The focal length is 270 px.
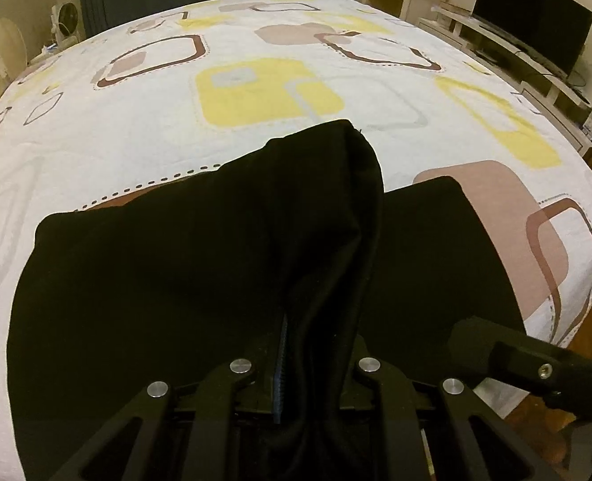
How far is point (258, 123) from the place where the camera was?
279 millimetres

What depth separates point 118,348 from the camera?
128mm

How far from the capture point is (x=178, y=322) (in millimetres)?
138

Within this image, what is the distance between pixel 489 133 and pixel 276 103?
0.32 meters

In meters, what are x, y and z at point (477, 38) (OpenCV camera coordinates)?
(1.170, -1.338, 1.117)

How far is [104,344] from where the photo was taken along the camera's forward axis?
12.8 cm

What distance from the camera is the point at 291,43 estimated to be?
445 millimetres

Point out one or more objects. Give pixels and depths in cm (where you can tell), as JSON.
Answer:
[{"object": "TV", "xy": [530, 35]}, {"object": "bed sheet", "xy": [257, 88], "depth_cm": 32.5}, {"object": "pants", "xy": [338, 213], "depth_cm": 11.6}]

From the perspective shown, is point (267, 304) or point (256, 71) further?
point (256, 71)

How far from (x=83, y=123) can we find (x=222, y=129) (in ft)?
0.82

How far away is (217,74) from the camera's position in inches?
13.89

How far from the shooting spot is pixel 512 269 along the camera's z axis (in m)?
0.20

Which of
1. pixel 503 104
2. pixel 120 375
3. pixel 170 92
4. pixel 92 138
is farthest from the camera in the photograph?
pixel 503 104

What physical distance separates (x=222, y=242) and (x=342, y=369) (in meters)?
0.09

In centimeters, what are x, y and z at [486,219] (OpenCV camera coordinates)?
(19.2, -2.2, 22.7)

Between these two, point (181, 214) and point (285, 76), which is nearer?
point (181, 214)

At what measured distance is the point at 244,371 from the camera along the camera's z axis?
0.249 feet

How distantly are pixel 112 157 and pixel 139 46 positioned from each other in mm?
528
